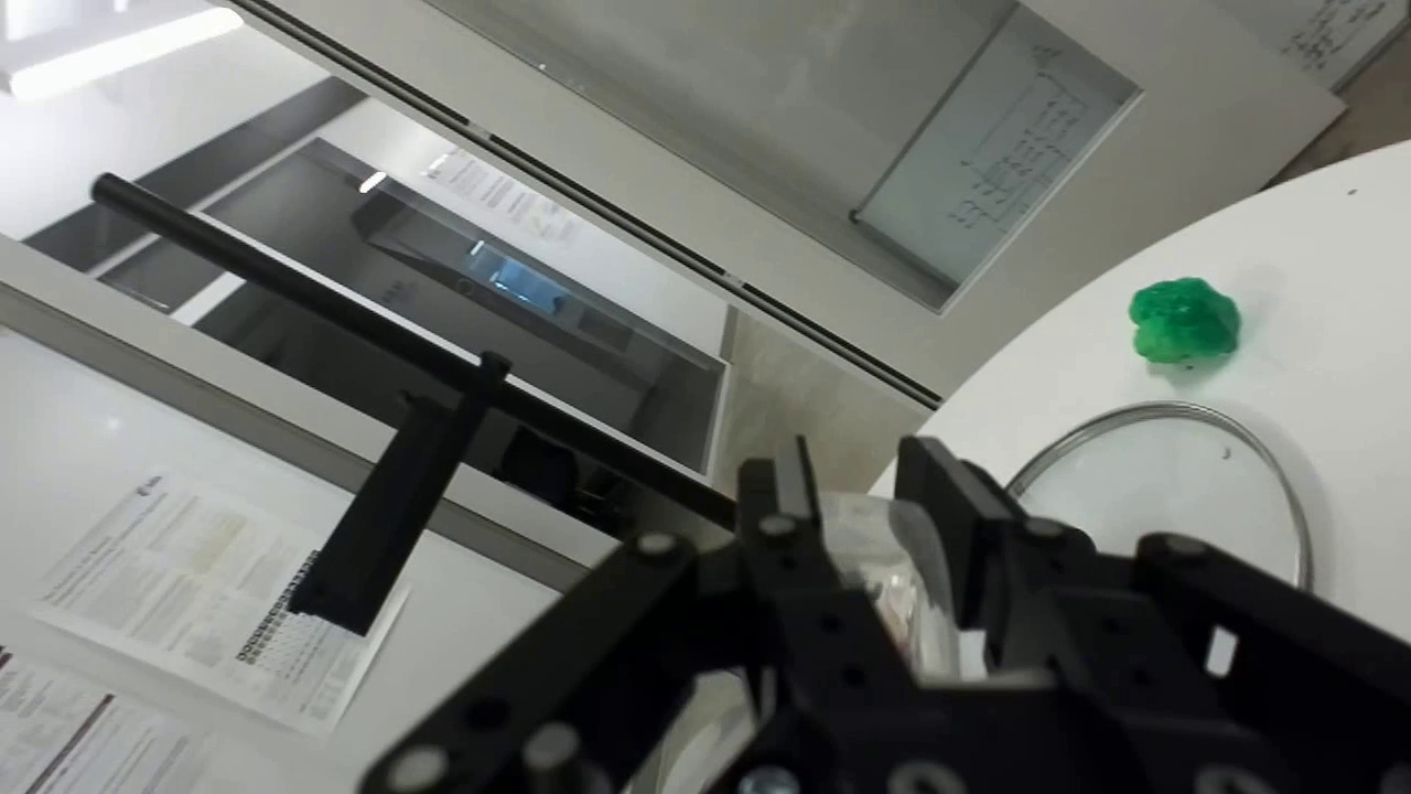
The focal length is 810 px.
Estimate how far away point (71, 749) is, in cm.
198.9
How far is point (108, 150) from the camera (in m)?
3.119
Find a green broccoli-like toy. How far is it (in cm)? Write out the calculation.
Position in the image: (1183, 315)
Opposite edges: (1178, 279), (1191, 358)
Size in the image = √((1191 - 1178)² + (358 - 279)²) = 80 px
True size ≈ 5.2 cm
Distance = focal length · true size / size in the image = 810 · 5.2 / 80 = 52.6 cm
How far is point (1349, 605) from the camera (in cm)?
35.7
